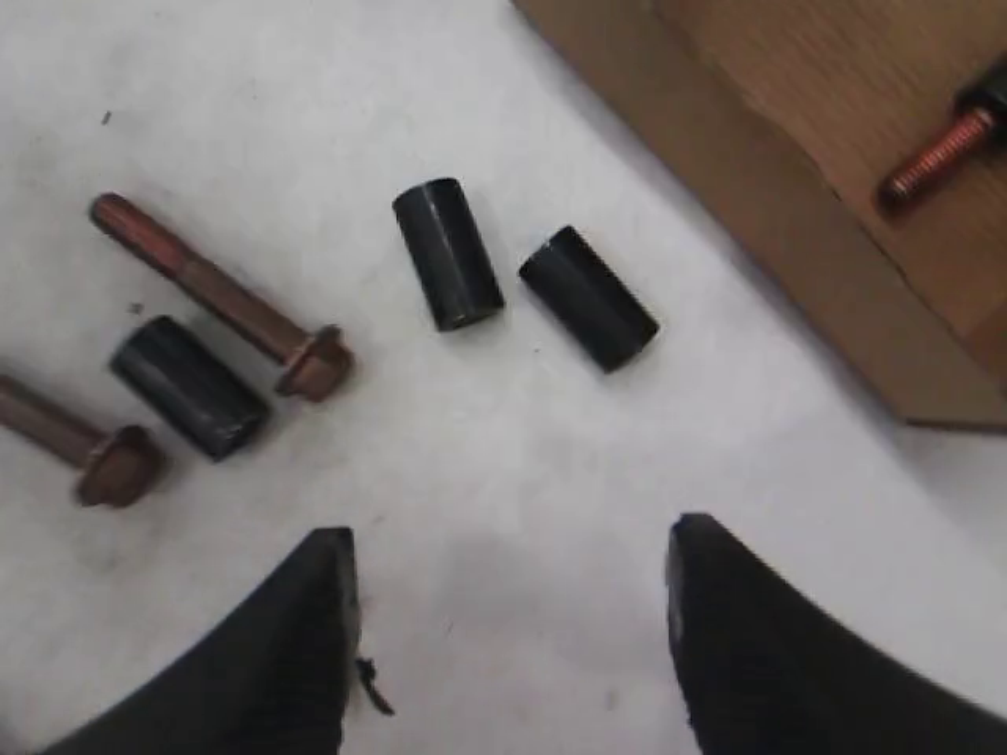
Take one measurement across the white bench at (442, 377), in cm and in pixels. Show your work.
Real span ≈ 21.9 cm
Edge pixels: (18, 377), (845, 377)
Span in the image = 845 - 18 = 827 px
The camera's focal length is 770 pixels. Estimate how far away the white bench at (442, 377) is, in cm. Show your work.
Depth = focal length · real span / span in the image = 770 · 21.9 / 827 = 20.4 cm
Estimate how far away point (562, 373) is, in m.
0.20
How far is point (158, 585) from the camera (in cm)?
20.1
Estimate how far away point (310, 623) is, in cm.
9.0
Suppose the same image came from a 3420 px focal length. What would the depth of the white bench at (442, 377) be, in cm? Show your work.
Depth = focal length · real span / span in the image = 3420 · 21.9 / 827 = 90.6 cm
